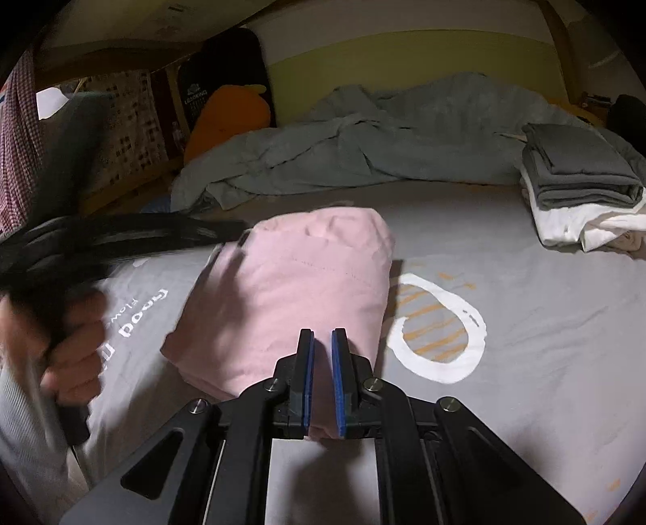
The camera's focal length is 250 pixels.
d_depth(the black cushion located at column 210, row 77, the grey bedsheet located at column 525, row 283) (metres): 0.685
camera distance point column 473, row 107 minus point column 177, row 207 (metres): -0.205
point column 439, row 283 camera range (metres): 0.192
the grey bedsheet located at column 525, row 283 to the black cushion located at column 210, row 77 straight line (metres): 1.391
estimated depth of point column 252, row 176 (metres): 0.666
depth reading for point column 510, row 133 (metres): 0.381
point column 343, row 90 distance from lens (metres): 0.752
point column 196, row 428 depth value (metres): 0.054
